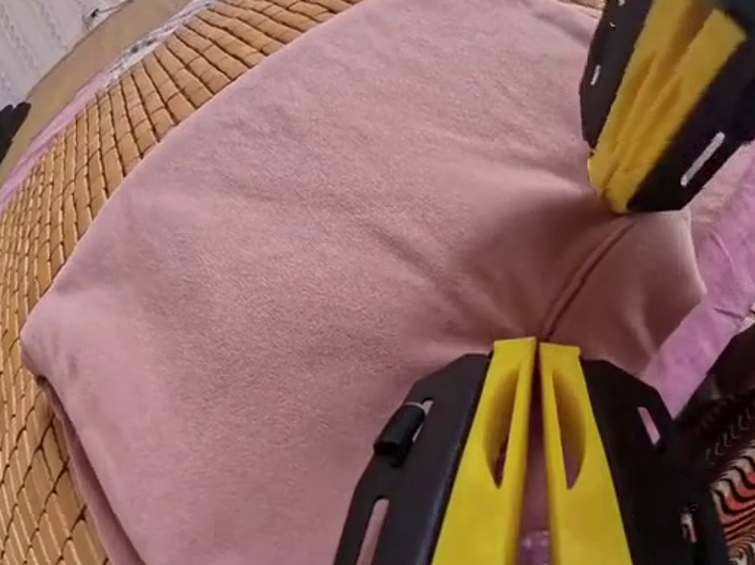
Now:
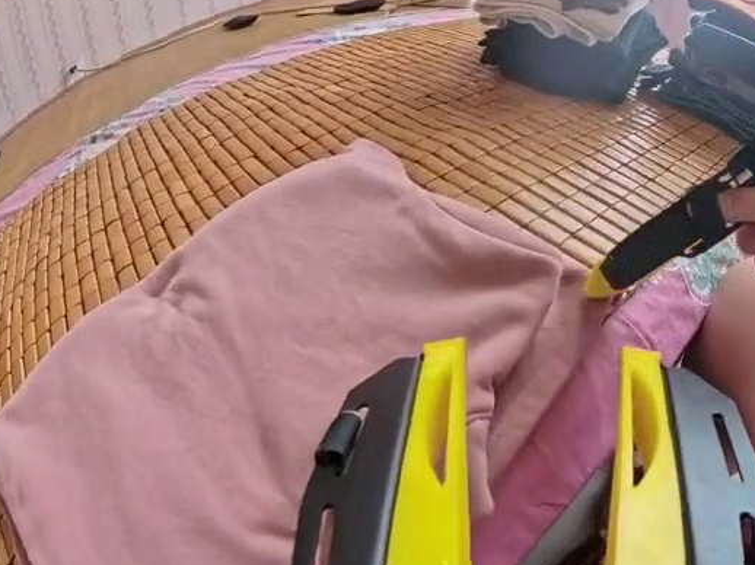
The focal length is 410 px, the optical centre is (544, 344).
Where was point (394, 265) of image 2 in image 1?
[538, 56]
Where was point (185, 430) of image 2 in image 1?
[299, 228]
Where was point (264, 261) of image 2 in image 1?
[384, 57]
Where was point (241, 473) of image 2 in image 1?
[377, 268]
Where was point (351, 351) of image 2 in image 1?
[507, 130]
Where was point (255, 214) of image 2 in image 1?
[364, 21]
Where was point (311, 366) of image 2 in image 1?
[459, 145]
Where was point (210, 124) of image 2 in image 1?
out of view
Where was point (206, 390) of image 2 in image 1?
[325, 182]
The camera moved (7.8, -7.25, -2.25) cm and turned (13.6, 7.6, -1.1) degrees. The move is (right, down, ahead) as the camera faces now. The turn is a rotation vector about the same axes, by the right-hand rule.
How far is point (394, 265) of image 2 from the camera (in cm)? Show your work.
Same point in image 1: (538, 56)
Lens distortion: too large to triangulate
Estimated depth ≈ 29.2 cm
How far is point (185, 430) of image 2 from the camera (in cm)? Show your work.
Same point in image 1: (299, 228)
Lens distortion: too large to triangulate
Estimated depth ≈ 19.4 cm
